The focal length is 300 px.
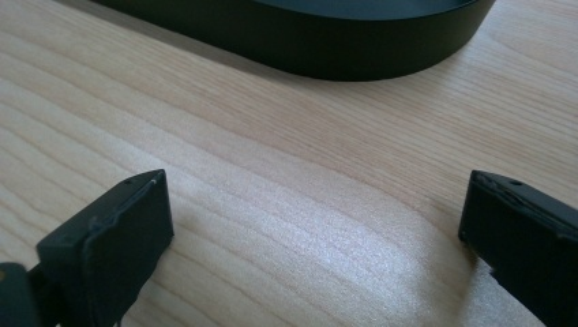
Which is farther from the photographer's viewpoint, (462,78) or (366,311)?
(462,78)

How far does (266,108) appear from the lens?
11.9 cm

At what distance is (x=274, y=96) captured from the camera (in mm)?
122

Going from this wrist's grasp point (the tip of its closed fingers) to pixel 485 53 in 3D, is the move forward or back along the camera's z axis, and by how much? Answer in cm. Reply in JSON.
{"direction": "forward", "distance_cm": 2.0}

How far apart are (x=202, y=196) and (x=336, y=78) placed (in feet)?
0.236

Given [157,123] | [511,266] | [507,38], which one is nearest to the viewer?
[511,266]

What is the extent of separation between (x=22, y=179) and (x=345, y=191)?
0.380 ft

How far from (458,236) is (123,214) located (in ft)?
0.320

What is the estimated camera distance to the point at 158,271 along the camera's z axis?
9.2 centimetres

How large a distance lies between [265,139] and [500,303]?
9.2 cm

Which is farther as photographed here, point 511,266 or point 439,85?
point 439,85

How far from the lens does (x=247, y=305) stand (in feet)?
0.288

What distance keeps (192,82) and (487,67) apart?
12.8 cm

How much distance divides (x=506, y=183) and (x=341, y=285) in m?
0.053

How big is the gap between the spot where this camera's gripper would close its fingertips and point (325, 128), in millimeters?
21

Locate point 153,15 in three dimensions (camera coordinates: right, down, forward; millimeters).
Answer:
(-63, -68, 136)

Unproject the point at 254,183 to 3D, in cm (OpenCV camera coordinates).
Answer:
(-1.2, 0.7, 10.5)

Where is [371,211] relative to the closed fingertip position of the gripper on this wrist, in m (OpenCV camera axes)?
(0.019, 0.010, -0.012)

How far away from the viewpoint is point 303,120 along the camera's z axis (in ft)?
0.383

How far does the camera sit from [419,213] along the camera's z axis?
100 mm

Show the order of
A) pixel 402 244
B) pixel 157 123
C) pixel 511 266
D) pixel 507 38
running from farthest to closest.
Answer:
pixel 507 38 > pixel 157 123 > pixel 402 244 > pixel 511 266

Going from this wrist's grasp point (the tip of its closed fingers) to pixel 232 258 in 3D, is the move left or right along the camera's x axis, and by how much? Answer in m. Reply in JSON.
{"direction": "left", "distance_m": 0.027}

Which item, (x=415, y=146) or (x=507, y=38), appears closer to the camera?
(x=415, y=146)

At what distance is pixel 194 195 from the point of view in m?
0.103

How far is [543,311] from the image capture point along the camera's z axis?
0.062 m

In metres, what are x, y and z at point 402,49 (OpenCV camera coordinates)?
(0.043, -0.043, 0.112)

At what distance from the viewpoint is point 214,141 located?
113 mm
